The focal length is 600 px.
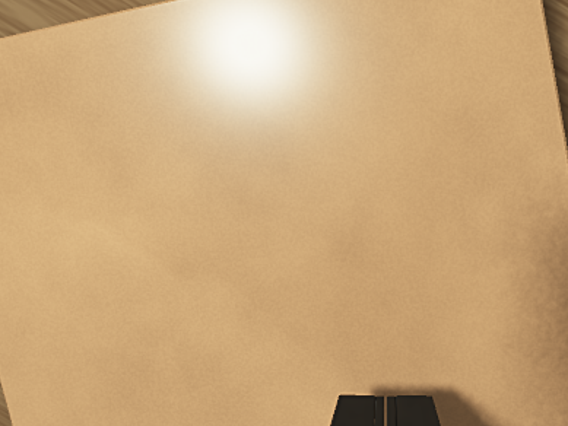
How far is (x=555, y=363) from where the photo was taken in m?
0.165

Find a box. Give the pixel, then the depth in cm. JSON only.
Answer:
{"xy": [284, 256], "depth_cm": 17.8}

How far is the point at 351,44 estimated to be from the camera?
0.547ft

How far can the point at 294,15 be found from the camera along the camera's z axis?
16.9 centimetres

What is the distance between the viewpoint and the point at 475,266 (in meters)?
0.167

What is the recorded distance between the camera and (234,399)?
18.6 centimetres

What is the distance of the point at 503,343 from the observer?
0.551 ft

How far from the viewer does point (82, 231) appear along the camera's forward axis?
0.189 m

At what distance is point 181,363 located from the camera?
18.8 centimetres
